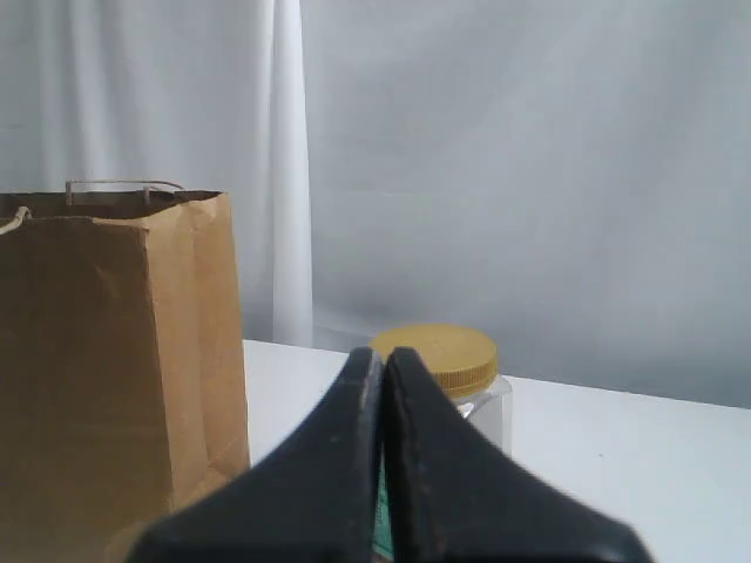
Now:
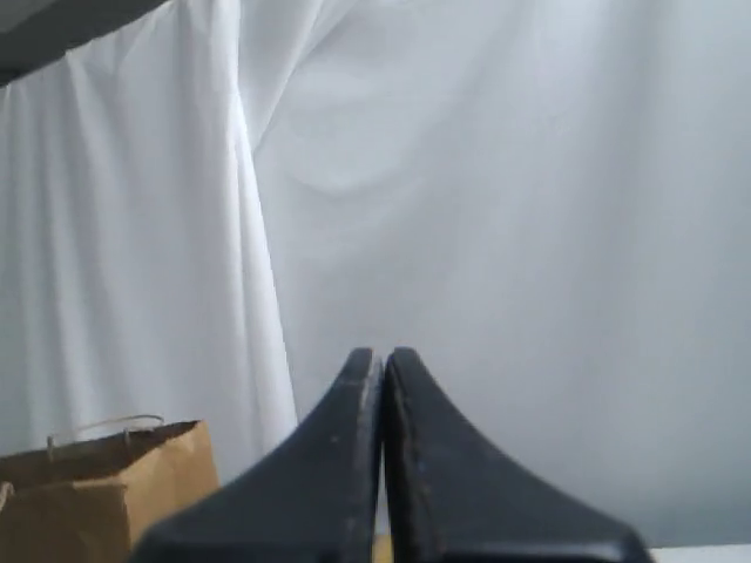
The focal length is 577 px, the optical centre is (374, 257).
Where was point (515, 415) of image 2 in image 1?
[529, 256]
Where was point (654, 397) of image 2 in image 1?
[675, 261]
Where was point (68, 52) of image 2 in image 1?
out of view
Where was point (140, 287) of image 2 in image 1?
[164, 59]
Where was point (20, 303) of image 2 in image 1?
[39, 55]
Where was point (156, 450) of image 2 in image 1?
[178, 207]
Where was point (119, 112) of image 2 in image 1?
out of view
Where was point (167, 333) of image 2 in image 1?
[189, 114]
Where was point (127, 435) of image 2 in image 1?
[147, 194]
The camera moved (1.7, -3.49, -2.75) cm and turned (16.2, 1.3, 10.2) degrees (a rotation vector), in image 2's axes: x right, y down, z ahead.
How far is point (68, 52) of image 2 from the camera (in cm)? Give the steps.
In image 1: out of view, so can't triangulate
Depth by eye ≈ 110.8 cm
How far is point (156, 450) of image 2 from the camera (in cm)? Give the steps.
In image 1: (178, 207)
Lens distortion: small
Corrected for the turn = (178, 207) rotated by (-16.2, -1.3, -10.2) degrees = (167, 410)
Shift in y = 410 - 450 = -40 px
Pixels from centre = 410 - 257 = 153 px
Depth = (focal length × move down - pixels from centre × move ahead) / shift = (577 × (-3.49) - 153 × (-2.75)) / (-40) = (-2013.73 - (-420.75)) / (-40) = -1592.98 / (-40) = 39.8 cm
